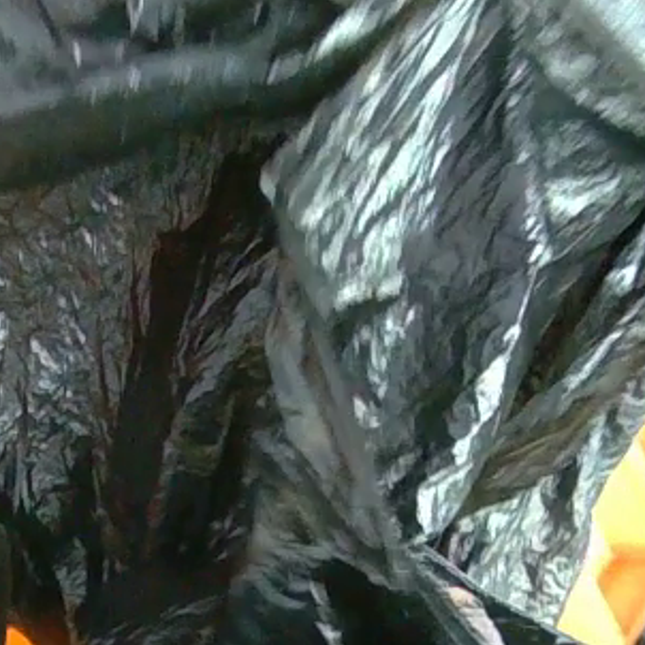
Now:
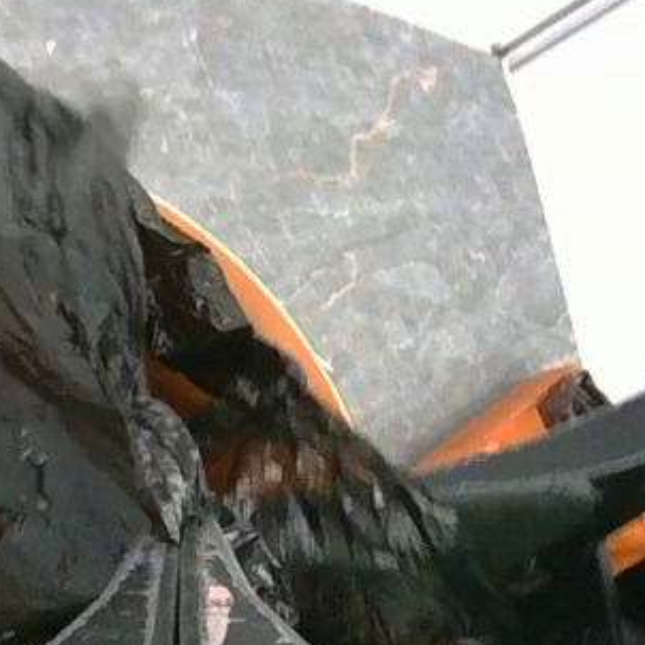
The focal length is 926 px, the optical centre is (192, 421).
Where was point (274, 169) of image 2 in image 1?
out of view
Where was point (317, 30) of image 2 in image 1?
out of view
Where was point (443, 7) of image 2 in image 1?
out of view
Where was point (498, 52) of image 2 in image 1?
out of view
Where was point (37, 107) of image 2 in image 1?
out of view
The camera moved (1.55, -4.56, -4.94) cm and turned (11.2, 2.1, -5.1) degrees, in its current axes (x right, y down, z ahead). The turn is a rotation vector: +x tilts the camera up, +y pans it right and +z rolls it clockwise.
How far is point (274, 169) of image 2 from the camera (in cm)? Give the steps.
Match in image 1: out of view, so can't triangulate
Depth ≈ 67.3 cm
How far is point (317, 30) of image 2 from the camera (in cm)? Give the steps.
Match in image 1: out of view, so can't triangulate
Depth ≈ 74.5 cm
